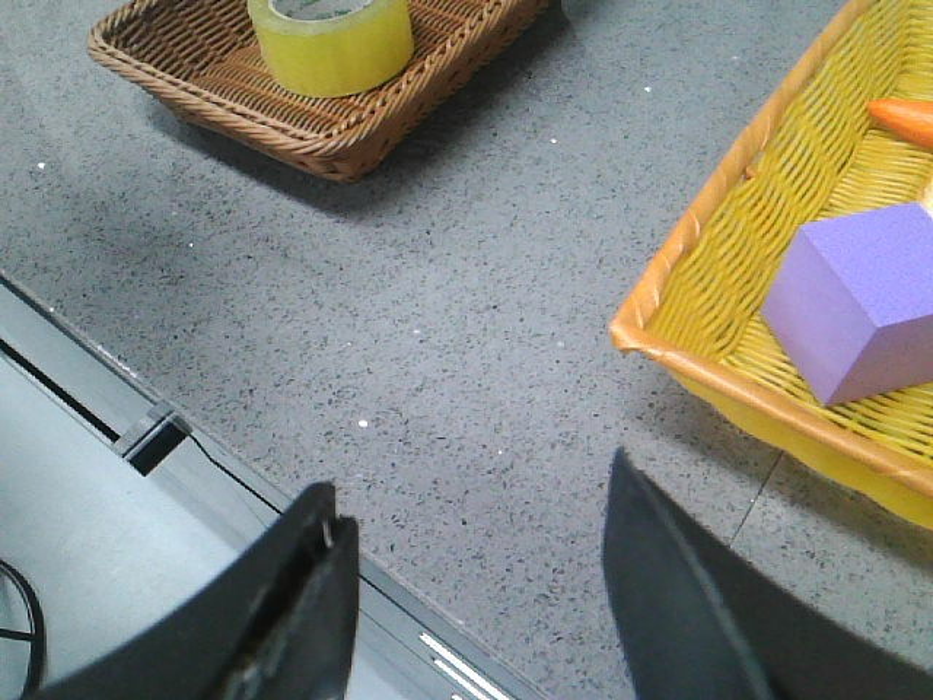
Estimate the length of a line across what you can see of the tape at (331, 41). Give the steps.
Real size ≈ 10.9 cm
Edges: (260, 48), (414, 48)
Size in the image = 414 - 260 = 154 px
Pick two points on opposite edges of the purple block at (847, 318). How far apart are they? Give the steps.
Real size ≈ 8.3 cm
Edges: (847, 216), (847, 403)
Size in the image = 403 - 216 = 187 px
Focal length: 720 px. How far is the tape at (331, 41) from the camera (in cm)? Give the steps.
Depth = focal length · real size / size in the image = 720 · 10.9 / 154 = 51.0 cm
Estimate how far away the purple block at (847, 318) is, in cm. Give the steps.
Depth = focal length · real size / size in the image = 720 · 8.3 / 187 = 32.0 cm
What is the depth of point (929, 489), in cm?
24.2
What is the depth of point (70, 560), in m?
1.235
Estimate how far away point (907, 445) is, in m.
0.321
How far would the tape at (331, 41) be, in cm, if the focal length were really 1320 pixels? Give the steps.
Depth = focal length · real size / size in the image = 1320 · 10.9 / 154 = 93.4 cm
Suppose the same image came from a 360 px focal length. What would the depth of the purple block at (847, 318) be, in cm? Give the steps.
Depth = focal length · real size / size in the image = 360 · 8.3 / 187 = 16.0 cm
